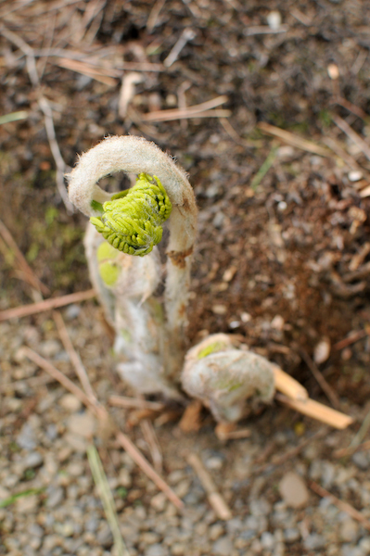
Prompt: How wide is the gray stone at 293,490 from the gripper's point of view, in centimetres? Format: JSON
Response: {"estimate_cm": 1.1}

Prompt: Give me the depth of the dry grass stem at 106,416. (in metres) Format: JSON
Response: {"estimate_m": 0.255}

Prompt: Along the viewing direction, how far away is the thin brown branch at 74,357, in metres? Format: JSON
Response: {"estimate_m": 0.270}

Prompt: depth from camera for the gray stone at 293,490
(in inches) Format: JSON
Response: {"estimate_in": 9.5}

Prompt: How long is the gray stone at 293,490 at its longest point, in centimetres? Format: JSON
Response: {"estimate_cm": 1.5}

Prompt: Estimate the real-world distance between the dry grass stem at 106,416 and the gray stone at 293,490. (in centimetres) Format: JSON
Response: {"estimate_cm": 8.4}

